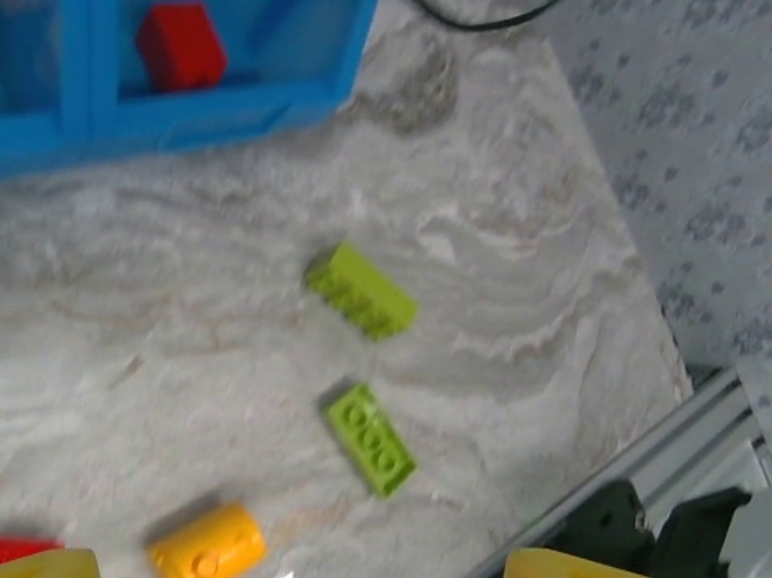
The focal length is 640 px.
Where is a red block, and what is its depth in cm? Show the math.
Position in the image: (184, 44)
Edges: (142, 58), (217, 33)
Size in pixels = sqrt((217 - 142)^2 + (58 - 33)^2) = 79 px
Real size ≈ 4.4 cm
Distance from the camera = focal length * real size / size in pixels = 640 * 4.4 / 79 = 35.6 cm
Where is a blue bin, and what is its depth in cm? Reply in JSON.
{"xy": [171, 116], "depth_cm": 30.1}
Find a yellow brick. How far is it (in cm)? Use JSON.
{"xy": [207, 554], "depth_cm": 29.3}
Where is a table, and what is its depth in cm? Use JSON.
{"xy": [91, 361], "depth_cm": 31.6}
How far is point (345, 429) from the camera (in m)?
0.37
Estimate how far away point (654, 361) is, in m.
0.54
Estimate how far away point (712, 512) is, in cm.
33.8
